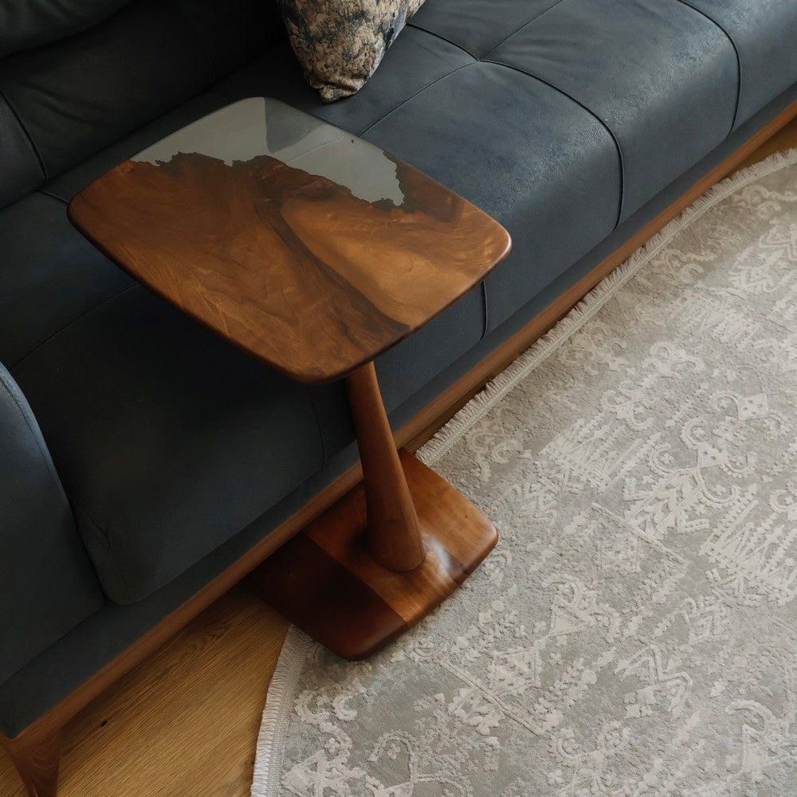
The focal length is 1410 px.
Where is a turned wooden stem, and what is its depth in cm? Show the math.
Position in the image: (382, 478)
Endpoints: (360, 367), (403, 571)
Apparent span = sqrt((403 - 360)^2 + (571 - 367)^2) = 208 px
Real span: about 28.5 cm
Depth = focal length * real span / apparent span = 1410 * 28.5 / 208 = 193.2 cm
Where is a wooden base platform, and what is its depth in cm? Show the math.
Position in the image: (367, 586)
Endpoints: (278, 610), (486, 517)
Apparent span = sqrt((486 - 278)^2 + (610 - 517)^2) = 228 px
Real span: about 33.1 cm
Depth = focal length * real span / apparent span = 1410 * 33.1 / 228 = 204.7 cm
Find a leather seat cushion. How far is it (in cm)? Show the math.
Position in the image: (162, 436)
Endpoints: (67, 326), (244, 527)
Apparent span = sqrt((244 - 67)^2 + (527 - 326)^2) = 268 px
Real span: about 33.7 cm
Depth = focal length * real span / apparent span = 1410 * 33.7 / 268 = 177.3 cm
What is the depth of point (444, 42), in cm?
227.6
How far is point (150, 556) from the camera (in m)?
1.722
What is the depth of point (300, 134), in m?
1.890
